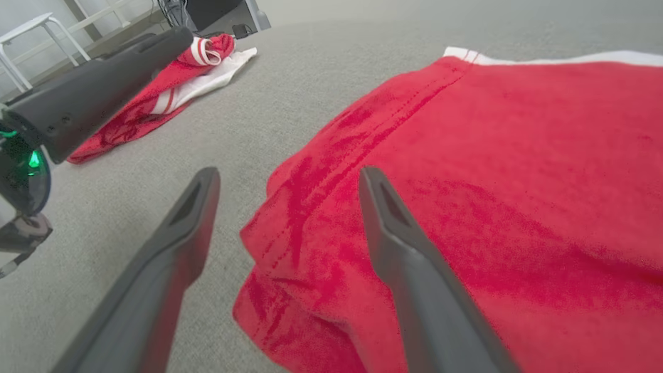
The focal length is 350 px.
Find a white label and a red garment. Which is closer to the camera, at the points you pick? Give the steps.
White label: pixel (3, 211), depth ≈ 11.8 cm
Red garment: pixel (149, 110), depth ≈ 36.5 cm
Comparison: 11.8 < 36.5
Answer: white label
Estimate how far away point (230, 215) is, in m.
0.22
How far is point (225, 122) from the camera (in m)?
0.32
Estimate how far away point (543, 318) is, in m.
0.08
